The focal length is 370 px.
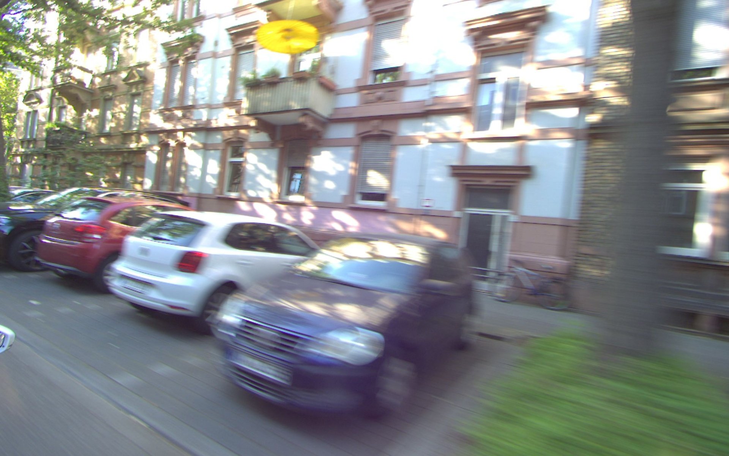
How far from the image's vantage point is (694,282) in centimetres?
764

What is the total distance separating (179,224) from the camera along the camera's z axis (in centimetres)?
466

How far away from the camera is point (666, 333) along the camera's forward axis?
7.80 feet

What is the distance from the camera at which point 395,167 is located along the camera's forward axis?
11253 millimetres

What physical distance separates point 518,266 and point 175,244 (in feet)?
23.9

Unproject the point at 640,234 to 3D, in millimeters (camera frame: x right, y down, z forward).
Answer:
(1783, -25, 2434)

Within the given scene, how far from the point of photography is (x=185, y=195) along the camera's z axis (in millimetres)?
16237

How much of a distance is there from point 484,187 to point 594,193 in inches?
99.9

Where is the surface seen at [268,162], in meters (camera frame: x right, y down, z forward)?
(-3.66, -2.72, 14.04)

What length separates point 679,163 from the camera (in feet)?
7.97

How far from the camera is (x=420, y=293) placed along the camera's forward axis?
3.47m

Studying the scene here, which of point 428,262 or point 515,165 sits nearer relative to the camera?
point 428,262

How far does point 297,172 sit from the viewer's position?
1574 cm

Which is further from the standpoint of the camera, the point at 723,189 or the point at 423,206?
the point at 423,206

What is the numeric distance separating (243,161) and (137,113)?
8.73m

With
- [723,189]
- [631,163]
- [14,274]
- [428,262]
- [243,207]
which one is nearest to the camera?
[631,163]

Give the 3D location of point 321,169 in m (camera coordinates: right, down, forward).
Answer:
(-1.53, -2.25, 12.75)

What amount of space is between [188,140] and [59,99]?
14.2m

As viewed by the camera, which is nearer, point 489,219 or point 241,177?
point 489,219

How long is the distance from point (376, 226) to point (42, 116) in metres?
26.1

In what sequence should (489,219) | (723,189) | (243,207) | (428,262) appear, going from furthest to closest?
(243,207)
(489,219)
(723,189)
(428,262)

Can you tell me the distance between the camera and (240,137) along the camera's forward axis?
1481 centimetres

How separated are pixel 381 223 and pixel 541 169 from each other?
4611mm
